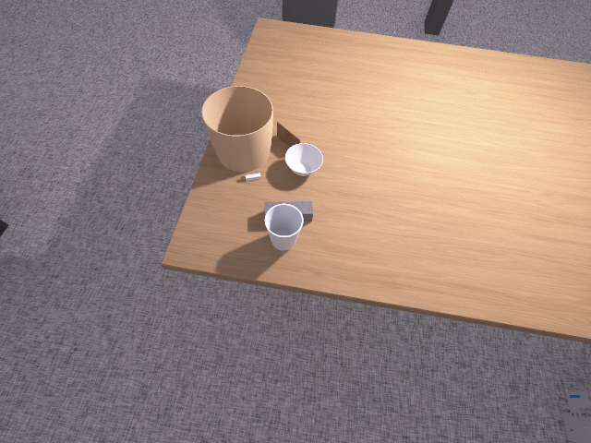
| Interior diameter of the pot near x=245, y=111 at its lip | 15.1 centimetres |
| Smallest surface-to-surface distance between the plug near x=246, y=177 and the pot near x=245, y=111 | 1.6 centimetres |
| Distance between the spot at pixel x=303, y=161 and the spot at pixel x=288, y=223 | 19.6 centimetres |
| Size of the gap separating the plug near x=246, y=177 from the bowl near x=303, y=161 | 7.0 centimetres |
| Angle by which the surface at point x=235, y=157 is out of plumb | 5 deg |
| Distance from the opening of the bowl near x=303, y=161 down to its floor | 4.4 centimetres |
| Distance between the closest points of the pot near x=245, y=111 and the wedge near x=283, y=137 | 2.6 centimetres |
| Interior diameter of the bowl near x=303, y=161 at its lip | 8.8 centimetres |
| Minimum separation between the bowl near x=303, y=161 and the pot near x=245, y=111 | 4.3 centimetres |
